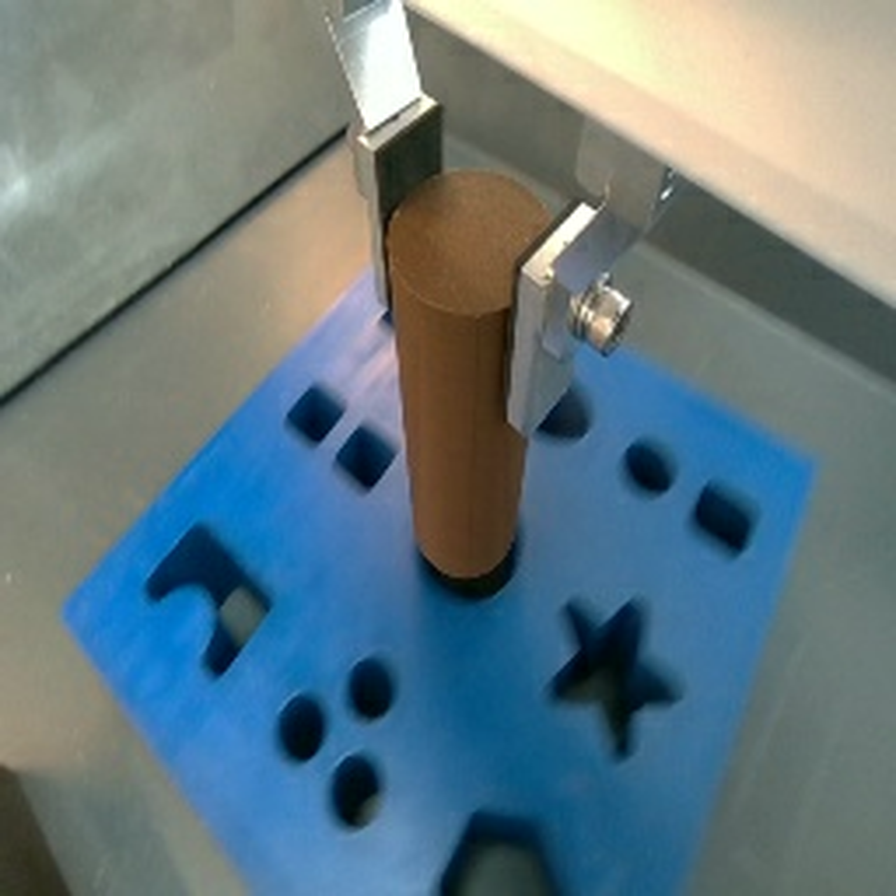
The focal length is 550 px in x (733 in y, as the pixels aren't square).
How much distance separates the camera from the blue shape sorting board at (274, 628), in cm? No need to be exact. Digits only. 21
